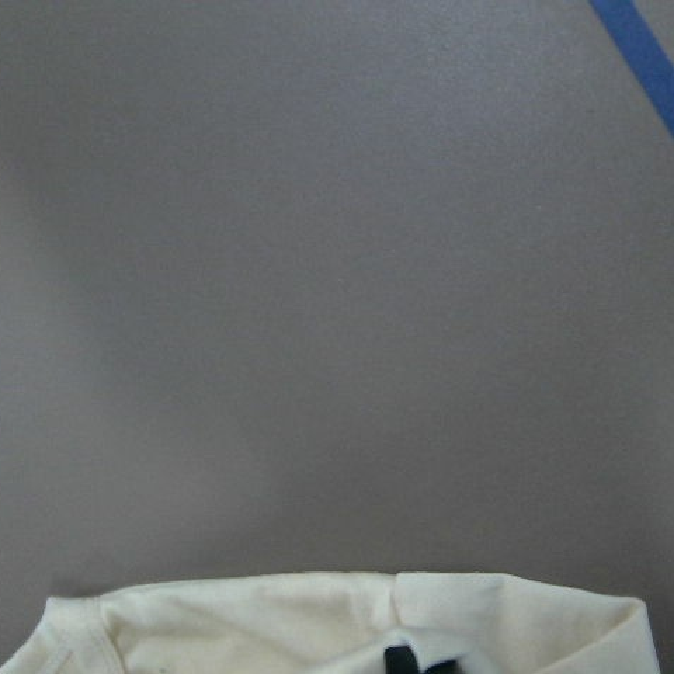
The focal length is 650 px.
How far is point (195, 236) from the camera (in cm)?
23.0
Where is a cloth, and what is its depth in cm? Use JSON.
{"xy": [322, 621], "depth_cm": 21.6}
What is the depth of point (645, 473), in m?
0.196
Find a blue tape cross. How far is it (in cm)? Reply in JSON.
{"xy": [664, 87], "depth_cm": 19.1}
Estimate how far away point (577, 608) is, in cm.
20.0
